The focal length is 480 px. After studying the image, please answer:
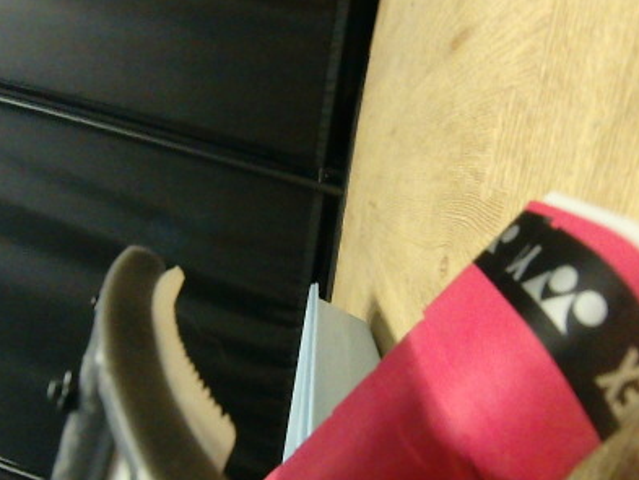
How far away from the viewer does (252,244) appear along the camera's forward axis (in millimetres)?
804

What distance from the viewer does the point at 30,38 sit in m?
0.76

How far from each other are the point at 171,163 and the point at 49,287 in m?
0.31

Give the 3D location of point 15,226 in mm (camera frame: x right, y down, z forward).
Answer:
(-521, -23, 801)

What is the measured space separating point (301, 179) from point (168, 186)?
22.1cm

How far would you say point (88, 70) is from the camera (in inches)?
29.92

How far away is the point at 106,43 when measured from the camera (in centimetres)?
75.5

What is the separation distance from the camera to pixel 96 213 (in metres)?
0.80

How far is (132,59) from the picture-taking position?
0.76m

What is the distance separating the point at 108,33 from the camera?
753 mm

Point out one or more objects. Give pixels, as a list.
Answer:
- handle (483,422)

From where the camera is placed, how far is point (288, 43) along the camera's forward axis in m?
0.75

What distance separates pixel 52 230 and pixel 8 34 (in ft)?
1.04

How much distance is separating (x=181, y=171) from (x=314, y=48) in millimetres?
287

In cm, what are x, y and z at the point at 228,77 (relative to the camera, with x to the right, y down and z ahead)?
(-14.4, -25.6, 76.0)
